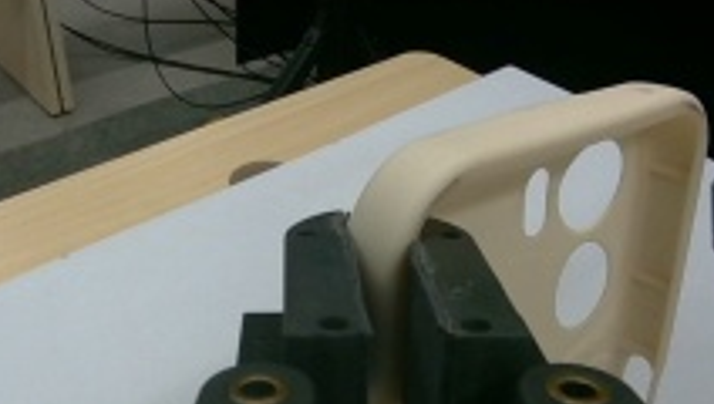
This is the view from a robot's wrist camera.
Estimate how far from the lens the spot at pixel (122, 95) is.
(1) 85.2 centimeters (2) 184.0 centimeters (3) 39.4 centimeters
(2)
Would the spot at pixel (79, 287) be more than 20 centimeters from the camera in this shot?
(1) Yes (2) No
(1)
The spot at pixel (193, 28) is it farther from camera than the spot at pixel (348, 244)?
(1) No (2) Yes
(2)
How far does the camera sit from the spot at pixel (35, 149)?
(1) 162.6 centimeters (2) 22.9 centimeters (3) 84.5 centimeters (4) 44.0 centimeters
(1)
